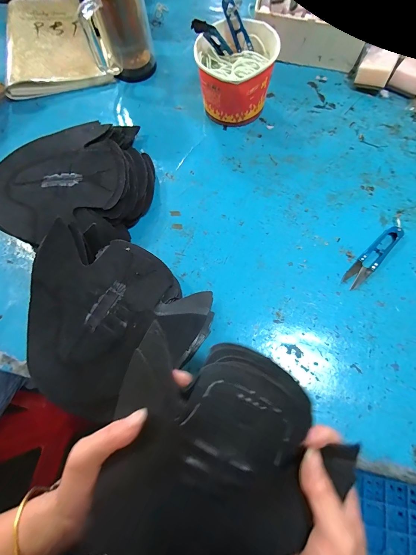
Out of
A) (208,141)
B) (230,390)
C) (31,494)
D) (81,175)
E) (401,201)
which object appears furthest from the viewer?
(208,141)

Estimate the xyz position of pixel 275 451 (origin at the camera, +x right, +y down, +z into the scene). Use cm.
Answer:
(5.1, 13.1, 20.3)

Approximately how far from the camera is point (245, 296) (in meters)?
0.34

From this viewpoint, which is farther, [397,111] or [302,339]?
[397,111]

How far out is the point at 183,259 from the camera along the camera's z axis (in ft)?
1.17

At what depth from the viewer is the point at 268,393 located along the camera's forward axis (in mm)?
205

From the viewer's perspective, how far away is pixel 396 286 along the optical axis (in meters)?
0.33

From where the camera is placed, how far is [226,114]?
407 mm

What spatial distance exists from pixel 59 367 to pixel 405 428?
0.37 m

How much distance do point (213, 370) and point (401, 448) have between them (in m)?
0.23

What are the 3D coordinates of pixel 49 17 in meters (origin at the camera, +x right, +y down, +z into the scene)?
(-0.307, -0.502, 0.522)

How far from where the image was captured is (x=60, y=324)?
0.961 feet

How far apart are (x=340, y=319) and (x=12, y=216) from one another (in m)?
0.41

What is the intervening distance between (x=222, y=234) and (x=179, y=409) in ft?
0.75

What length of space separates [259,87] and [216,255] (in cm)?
24.7

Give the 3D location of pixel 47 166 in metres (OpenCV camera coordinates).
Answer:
(-0.206, -0.142, 0.347)

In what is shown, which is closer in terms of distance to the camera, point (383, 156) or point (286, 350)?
point (286, 350)

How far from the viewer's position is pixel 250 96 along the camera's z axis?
1.254ft

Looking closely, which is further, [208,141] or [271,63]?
[208,141]

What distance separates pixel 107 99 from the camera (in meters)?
0.46

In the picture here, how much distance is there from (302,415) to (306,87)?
501 mm

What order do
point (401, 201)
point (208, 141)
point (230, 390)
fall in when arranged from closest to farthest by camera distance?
point (230, 390)
point (401, 201)
point (208, 141)

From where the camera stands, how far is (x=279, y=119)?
17.06 inches
